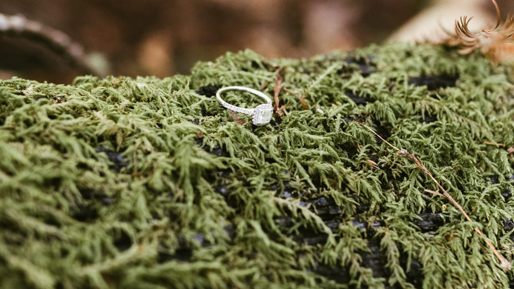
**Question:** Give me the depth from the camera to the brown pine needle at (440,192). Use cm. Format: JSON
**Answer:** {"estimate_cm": 22}

